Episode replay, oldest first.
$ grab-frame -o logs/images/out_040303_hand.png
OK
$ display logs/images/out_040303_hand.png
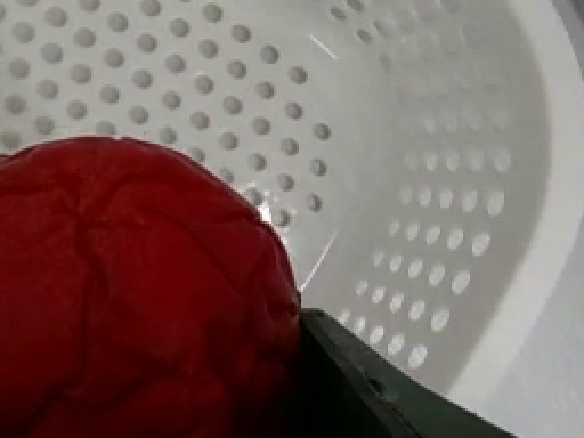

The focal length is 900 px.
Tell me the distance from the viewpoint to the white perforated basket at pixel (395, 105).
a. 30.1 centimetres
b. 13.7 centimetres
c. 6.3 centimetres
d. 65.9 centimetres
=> a
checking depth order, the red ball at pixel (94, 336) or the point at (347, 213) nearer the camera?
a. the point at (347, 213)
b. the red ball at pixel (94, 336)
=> b
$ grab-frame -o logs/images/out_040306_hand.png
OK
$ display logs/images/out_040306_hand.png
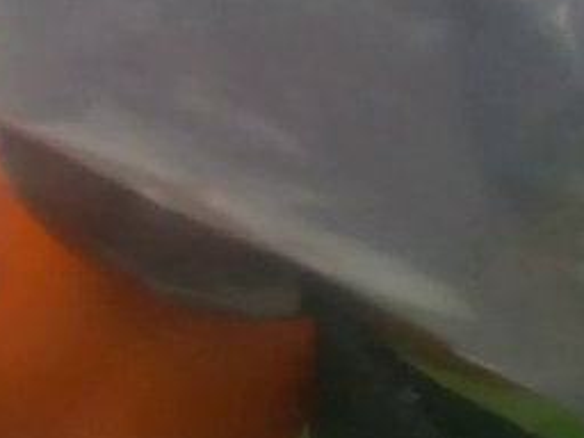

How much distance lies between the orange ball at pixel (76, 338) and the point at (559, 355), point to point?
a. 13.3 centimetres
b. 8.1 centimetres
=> b
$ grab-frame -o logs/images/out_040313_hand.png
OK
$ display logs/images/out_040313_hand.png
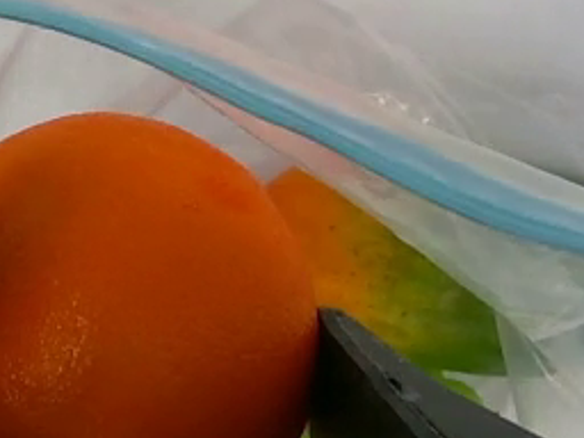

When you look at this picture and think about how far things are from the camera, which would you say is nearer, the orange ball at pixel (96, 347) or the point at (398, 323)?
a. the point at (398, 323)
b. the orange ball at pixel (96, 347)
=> b
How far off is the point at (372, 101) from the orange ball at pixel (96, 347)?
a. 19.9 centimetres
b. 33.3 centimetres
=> a
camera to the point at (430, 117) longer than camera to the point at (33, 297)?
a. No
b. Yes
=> b
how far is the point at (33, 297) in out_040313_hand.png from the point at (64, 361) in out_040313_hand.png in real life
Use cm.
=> 1.0 centimetres
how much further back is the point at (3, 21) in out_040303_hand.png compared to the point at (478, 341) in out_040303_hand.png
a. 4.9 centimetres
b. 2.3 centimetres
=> a
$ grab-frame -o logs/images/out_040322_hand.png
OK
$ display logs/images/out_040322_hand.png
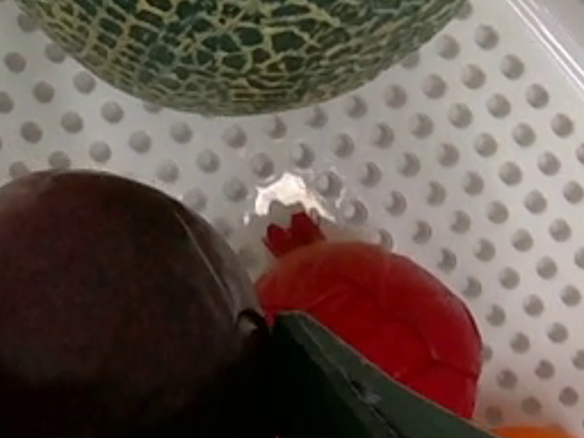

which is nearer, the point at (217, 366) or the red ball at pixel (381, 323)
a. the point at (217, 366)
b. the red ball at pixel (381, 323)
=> a
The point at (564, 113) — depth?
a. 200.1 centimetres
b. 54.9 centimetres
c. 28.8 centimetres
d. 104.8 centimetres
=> c
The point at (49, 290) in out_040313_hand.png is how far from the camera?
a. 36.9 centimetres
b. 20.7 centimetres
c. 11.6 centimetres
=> c
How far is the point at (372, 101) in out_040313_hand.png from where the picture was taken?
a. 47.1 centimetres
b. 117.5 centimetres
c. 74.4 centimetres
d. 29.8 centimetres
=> d
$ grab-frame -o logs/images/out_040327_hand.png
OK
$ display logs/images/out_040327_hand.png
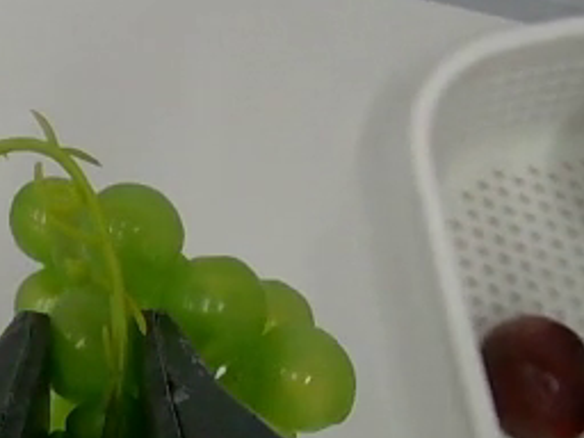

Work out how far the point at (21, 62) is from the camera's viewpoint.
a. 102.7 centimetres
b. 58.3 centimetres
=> b
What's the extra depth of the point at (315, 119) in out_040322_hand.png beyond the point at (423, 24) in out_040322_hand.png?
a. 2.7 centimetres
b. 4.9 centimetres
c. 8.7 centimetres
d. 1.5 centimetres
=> c
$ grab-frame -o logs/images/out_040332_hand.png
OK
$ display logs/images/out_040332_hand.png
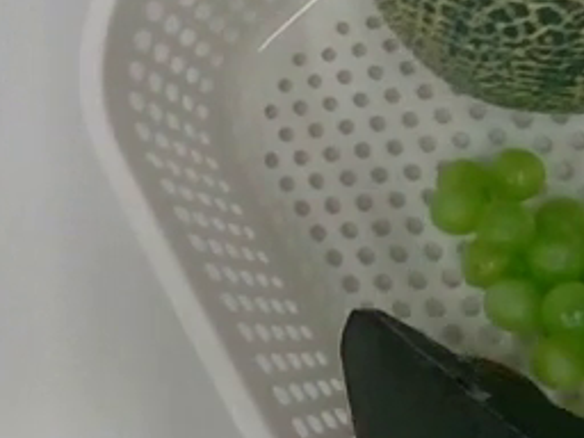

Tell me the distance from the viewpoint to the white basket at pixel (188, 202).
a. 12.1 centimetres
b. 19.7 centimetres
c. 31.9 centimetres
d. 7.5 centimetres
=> c
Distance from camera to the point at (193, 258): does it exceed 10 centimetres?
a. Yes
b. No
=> a
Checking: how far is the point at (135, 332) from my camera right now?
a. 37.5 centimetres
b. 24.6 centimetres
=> a
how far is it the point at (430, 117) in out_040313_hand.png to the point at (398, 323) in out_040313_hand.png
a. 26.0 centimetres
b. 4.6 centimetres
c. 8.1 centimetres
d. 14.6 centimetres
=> c
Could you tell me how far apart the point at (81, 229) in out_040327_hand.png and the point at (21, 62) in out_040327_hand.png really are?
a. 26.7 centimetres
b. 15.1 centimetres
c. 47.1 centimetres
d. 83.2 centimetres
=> c
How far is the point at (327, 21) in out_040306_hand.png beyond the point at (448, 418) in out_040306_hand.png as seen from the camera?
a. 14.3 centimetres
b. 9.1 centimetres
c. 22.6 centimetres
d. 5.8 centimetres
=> d
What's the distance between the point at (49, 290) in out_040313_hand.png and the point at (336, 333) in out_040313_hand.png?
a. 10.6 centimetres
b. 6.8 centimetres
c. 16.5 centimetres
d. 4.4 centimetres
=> d
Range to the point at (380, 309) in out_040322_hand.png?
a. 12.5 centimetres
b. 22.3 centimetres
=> b
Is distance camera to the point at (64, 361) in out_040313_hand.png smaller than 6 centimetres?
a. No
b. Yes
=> a
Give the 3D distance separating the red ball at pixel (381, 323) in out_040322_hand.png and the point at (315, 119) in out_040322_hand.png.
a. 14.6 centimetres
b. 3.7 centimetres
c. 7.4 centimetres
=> c
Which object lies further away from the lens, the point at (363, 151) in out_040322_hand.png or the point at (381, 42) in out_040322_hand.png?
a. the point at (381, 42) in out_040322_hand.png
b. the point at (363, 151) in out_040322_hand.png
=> b
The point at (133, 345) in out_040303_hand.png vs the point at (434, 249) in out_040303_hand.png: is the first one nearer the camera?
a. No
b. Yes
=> b
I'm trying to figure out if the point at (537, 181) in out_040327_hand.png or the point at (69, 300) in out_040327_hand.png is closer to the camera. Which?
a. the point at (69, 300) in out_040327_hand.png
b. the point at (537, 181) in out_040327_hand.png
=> a
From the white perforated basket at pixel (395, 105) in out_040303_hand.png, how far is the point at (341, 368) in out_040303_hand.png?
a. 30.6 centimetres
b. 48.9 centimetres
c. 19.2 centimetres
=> c
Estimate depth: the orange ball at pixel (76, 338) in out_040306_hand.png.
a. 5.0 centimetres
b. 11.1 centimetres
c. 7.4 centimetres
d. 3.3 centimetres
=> b
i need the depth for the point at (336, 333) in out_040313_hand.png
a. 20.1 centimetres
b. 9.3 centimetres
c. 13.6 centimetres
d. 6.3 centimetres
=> c
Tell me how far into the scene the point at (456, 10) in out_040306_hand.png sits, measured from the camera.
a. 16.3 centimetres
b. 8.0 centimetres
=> a
